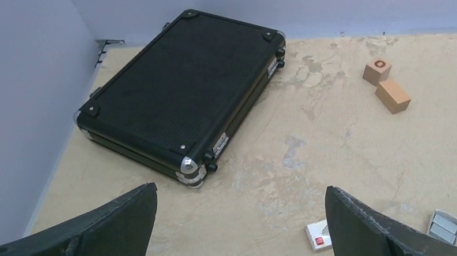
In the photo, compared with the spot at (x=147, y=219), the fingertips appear higher.
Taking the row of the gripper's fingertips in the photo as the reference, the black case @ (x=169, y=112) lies above it.
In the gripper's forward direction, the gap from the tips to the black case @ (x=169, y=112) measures 230 mm.
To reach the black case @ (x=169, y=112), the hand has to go left.
